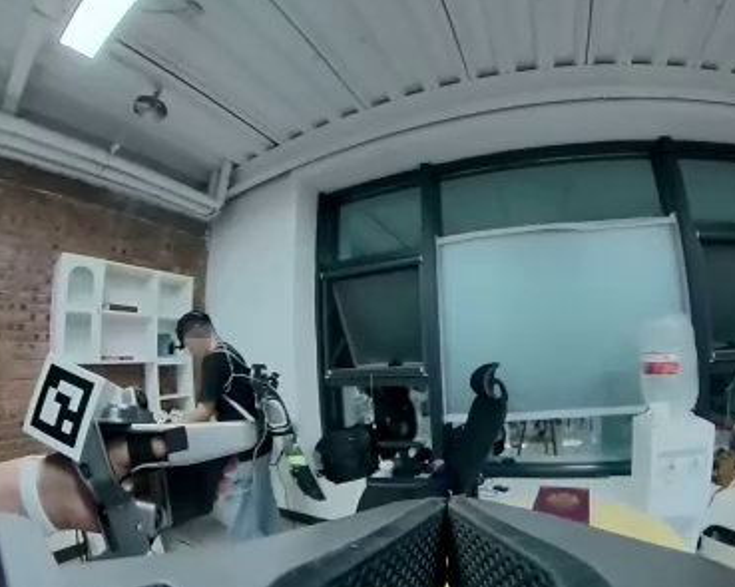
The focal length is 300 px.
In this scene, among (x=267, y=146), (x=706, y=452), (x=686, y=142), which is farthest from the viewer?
(x=267, y=146)

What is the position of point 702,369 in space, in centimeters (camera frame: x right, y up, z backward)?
(184.5, -35.2, -98.6)

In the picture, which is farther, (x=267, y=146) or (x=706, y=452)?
(x=267, y=146)

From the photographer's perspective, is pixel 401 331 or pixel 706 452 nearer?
pixel 706 452

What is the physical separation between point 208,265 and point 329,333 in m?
1.396

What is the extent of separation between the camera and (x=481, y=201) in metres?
2.060

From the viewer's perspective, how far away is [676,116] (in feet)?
3.755

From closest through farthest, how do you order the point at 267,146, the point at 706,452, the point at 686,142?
the point at 706,452
the point at 686,142
the point at 267,146

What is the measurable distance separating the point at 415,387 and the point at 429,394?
0.416 feet

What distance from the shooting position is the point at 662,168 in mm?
1360

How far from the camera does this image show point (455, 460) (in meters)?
1.330

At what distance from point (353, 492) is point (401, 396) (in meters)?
0.721

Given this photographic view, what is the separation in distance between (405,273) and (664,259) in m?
1.745

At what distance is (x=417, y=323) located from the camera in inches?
82.80

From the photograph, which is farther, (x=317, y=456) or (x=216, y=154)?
(x=216, y=154)

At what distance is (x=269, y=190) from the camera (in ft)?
8.427

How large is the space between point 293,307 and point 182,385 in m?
1.116

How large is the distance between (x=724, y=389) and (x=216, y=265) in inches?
167.20

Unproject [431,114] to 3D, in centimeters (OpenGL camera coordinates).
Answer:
(35.1, 116.9, -183.5)

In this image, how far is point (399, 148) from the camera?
6.635 feet

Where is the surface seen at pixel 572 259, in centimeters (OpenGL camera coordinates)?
(124.7, 25.8, -159.9)

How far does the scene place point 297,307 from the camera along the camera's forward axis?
224.2 centimetres

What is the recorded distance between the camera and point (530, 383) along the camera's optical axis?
5.239ft
